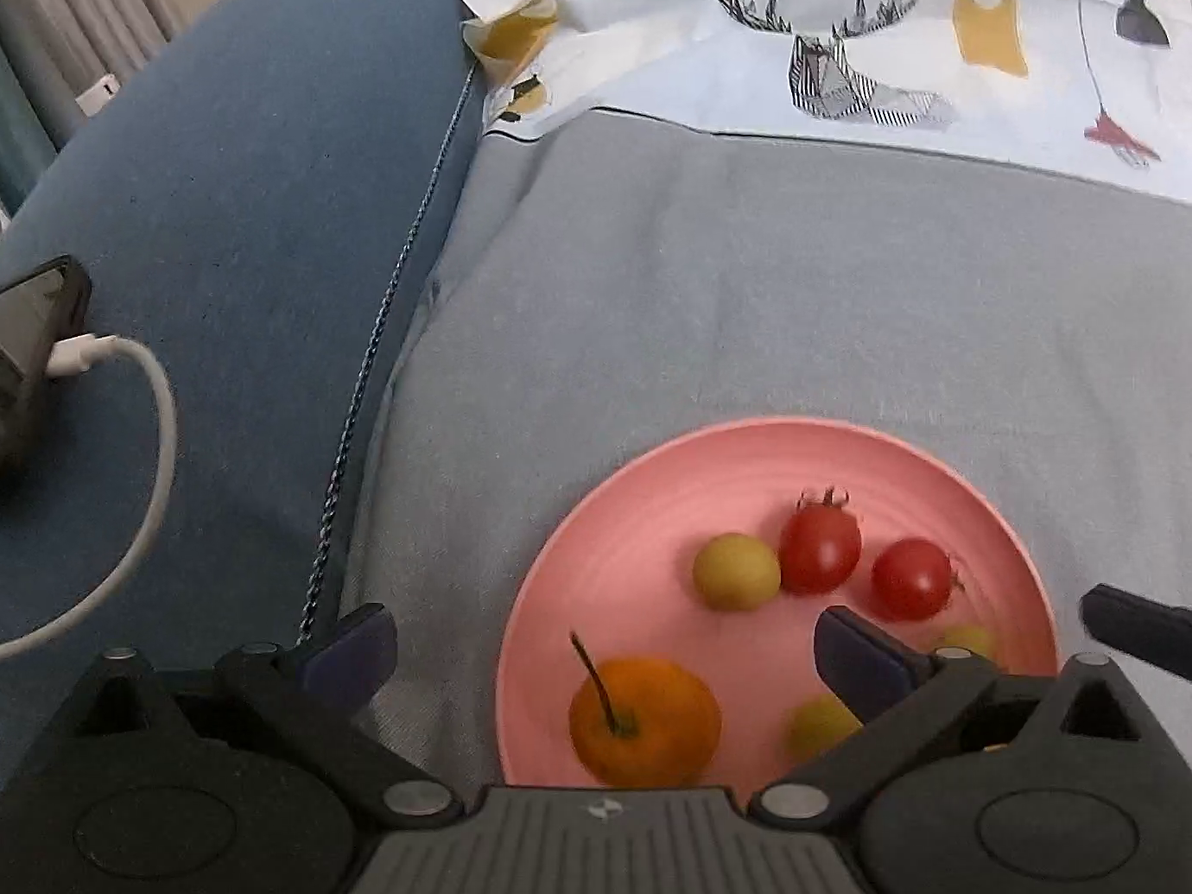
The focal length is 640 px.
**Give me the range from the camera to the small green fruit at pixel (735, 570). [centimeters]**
21.7 cm

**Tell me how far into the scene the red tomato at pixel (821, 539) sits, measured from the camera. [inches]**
8.5 in

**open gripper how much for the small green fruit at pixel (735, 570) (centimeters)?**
3.1 cm

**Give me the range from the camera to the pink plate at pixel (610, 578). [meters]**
0.233 m

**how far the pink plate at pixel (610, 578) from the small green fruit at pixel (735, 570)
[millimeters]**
46 mm

